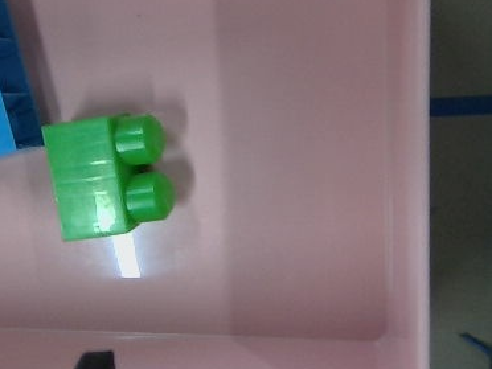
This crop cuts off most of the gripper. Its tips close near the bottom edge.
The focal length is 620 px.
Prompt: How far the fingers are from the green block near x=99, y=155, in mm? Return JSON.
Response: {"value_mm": 193}

